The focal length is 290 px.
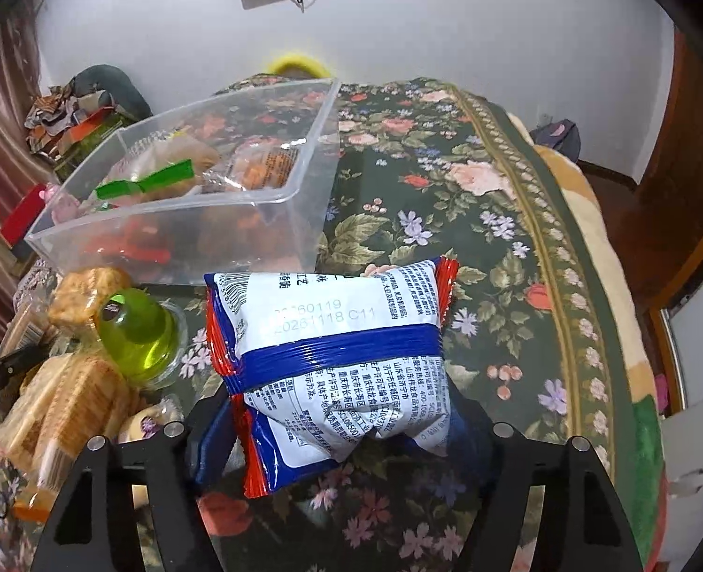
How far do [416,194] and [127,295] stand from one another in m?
0.200

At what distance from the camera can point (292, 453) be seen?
0.259 ft

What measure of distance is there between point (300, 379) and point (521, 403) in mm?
105

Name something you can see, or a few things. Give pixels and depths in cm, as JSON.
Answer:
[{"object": "dark floral cloth", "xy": [462, 214], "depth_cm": 19.0}, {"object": "bin", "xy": [297, 195], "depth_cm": 10.7}, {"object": "green jelly cup", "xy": [135, 336], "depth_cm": 12.1}]

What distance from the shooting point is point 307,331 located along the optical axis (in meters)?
0.089

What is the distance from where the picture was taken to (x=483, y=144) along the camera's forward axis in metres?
0.262

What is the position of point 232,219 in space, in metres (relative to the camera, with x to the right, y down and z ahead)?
(-0.050, -0.028, 0.113)

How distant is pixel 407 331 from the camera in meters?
0.091

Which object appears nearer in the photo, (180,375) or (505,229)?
(180,375)

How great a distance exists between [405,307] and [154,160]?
16.5 centimetres

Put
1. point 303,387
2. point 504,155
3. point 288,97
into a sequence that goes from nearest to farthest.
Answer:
point 303,387
point 288,97
point 504,155

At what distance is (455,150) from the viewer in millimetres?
261

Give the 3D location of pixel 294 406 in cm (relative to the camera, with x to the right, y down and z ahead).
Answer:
(-1.6, 3.5, 7.9)

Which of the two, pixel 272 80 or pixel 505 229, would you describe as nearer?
pixel 505 229

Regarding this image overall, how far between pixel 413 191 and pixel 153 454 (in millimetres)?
217

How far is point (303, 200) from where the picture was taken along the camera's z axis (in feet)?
0.396

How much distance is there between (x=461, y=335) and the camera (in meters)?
0.137

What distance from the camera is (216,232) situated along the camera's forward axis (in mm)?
121
